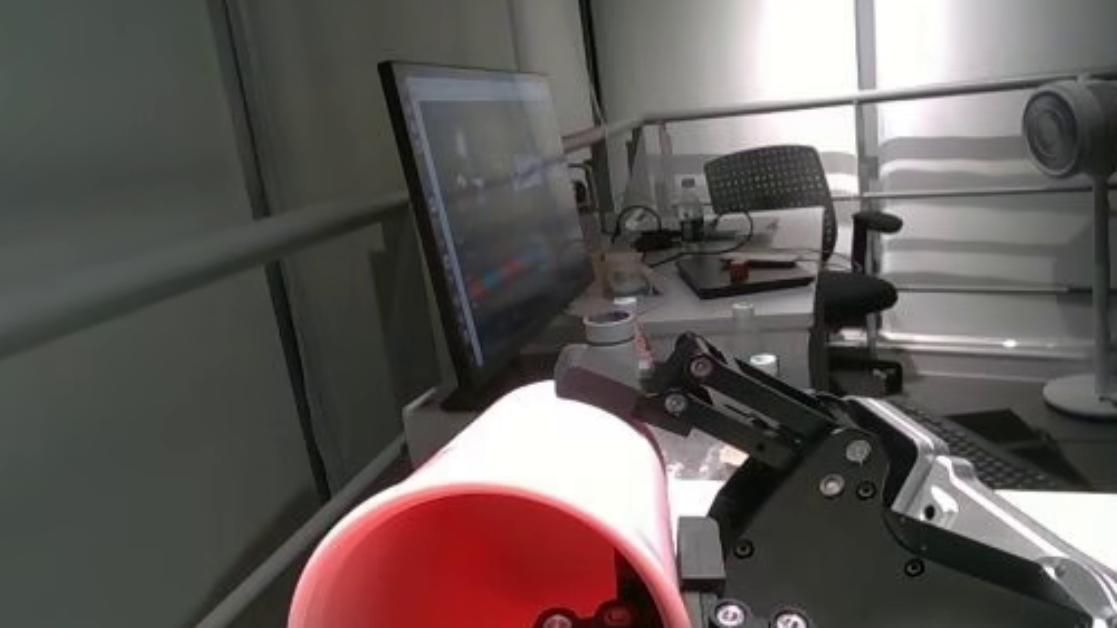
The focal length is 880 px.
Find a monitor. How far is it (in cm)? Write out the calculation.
Pixel: (476, 130)
Edge pixels: (461, 67), (528, 341)
Size in pixels = √((528 - 461)² + (341 - 67)²) = 282 px
True size ≈ 36.1 cm
Depth = focal length × true size / size in pixels = 880 × 36.1 / 282 = 112.7 cm
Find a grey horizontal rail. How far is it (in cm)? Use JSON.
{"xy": [34, 314], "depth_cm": 61.5}
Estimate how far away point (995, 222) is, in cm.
293.2
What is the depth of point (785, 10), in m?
2.942
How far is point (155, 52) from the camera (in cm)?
104.3
